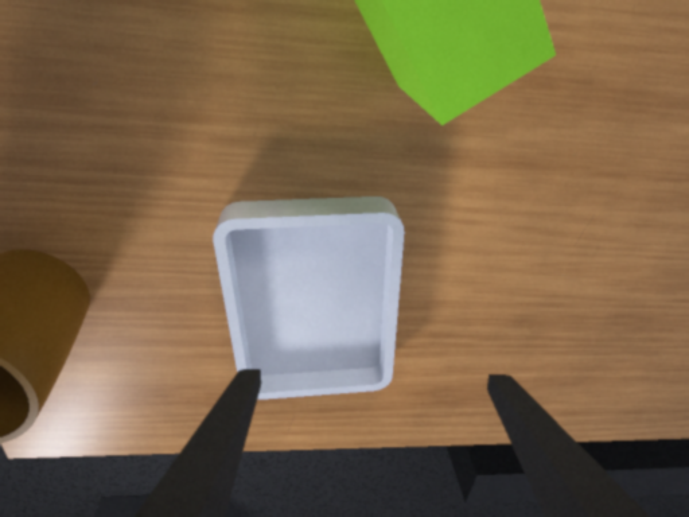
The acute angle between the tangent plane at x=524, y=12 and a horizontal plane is 0°.
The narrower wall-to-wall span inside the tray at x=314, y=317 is 94 mm.
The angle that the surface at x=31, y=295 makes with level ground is 84°.
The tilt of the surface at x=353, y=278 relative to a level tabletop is 0°.
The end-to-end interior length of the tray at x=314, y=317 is 129 mm.
